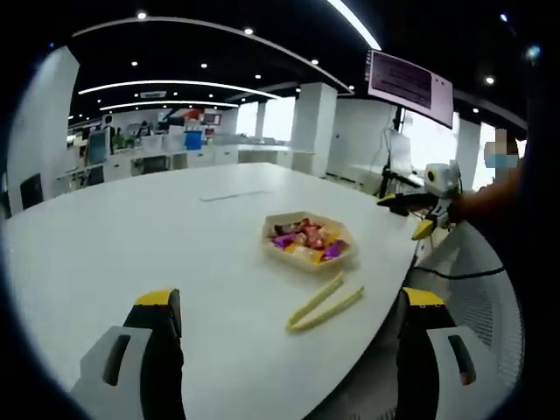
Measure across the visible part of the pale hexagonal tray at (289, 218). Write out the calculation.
True size ≈ 19.8 cm
Edge pixels: (262, 228), (354, 255)
Size in the image = sqrt((354 - 262)^2 + (255 - 228)^2) = 96 px
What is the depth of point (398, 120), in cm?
87.3
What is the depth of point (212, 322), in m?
0.194
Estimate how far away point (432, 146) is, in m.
3.153
